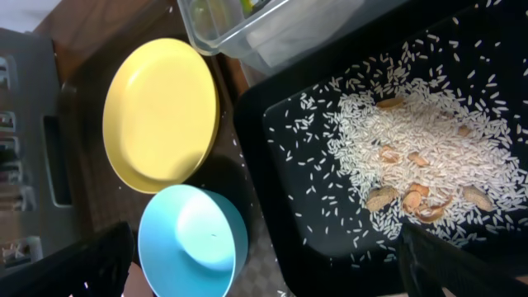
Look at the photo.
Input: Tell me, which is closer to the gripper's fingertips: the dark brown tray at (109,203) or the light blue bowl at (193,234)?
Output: light blue bowl
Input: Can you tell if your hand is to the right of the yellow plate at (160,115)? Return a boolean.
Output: true
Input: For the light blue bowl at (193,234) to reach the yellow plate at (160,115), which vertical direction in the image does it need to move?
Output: up
